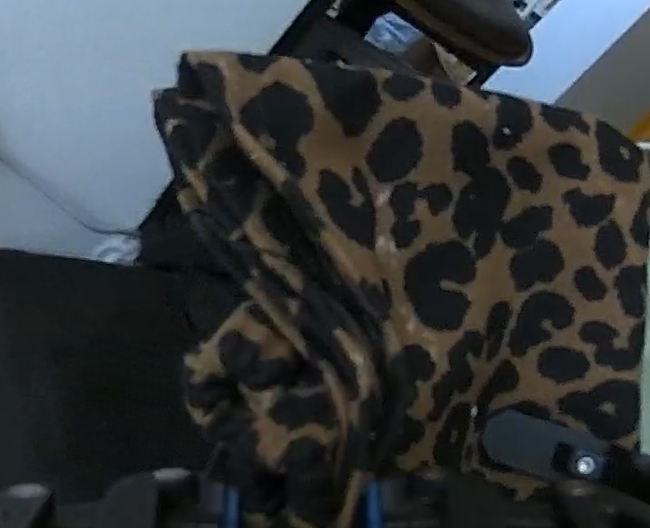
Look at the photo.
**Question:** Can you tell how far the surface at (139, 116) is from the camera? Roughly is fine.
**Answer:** The range from the camera to the surface at (139, 116) is 0.49 meters.

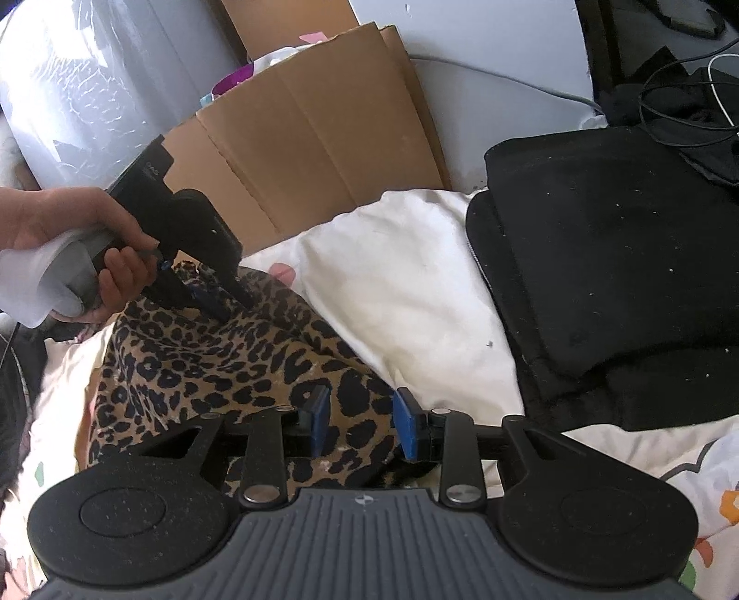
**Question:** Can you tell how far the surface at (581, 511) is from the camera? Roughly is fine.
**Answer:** The range from the camera to the surface at (581, 511) is 0.04 meters.

